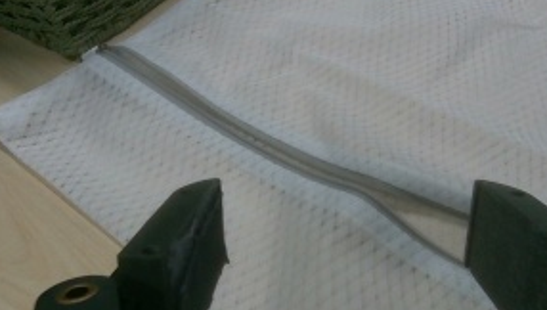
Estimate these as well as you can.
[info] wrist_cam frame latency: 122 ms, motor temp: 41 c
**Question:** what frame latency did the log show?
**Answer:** the log showed a frame latency of 122 ms.

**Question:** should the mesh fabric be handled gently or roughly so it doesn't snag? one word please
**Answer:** gently

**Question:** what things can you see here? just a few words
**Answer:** white mesh bag, zipper, dark green woven item, gripper fingers, wooden surface

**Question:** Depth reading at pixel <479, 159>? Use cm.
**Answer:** 21 cm

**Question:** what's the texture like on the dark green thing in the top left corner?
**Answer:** it has a woven, braided-looking texture.

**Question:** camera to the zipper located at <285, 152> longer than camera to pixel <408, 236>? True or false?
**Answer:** True

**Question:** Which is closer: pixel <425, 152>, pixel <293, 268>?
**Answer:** Pixel <293, 268>

